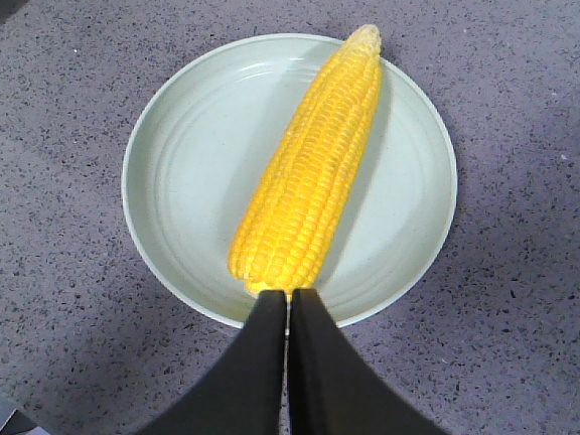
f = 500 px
Q: I'm trying to tell which is farther from the camera, the spot at (x=321, y=246) or the spot at (x=543, y=97).
A: spot at (x=543, y=97)
Q: Give the depth of the spot at (x=63, y=113) relative to the camera. [cm] Digits only.
A: 33.8
Q: I want to know how far the spot at (x=370, y=222) is from the camera. [cm] Digits only.
A: 30.3
